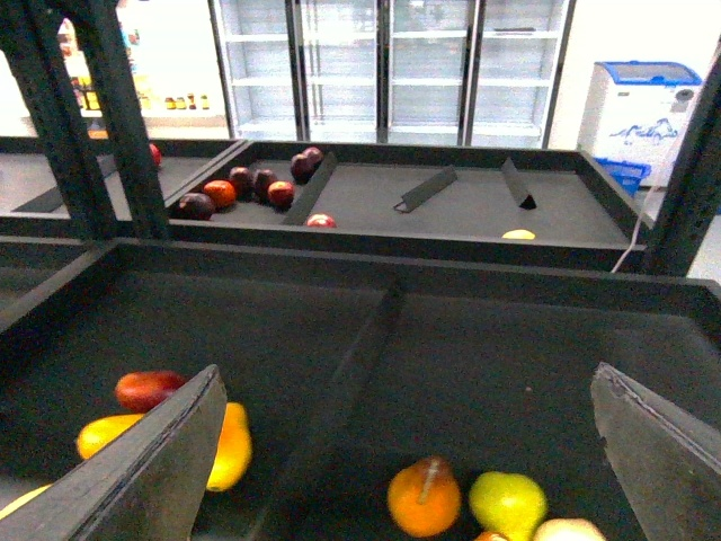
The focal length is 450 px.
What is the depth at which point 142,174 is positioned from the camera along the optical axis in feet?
3.071

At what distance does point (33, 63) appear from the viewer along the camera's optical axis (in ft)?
2.535

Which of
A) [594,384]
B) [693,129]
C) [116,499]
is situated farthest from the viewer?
[693,129]

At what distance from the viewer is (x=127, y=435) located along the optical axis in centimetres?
7.5

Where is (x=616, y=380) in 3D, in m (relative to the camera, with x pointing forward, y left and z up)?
(0.091, -0.052, -0.021)

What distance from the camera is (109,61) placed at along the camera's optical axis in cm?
81.1

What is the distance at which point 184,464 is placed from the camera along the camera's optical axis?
0.081 meters

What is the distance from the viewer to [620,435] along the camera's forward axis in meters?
0.088

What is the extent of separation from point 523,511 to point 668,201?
0.642m

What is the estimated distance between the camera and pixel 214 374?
0.095 meters

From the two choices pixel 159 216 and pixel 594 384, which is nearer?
pixel 594 384

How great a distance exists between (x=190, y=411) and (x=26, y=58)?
0.959 meters

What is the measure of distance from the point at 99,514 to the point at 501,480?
0.493 m

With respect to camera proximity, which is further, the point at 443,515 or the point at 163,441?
the point at 443,515

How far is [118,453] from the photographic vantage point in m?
0.071

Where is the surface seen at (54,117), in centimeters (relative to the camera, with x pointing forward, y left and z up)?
(83.1, 57.4, 29.6)
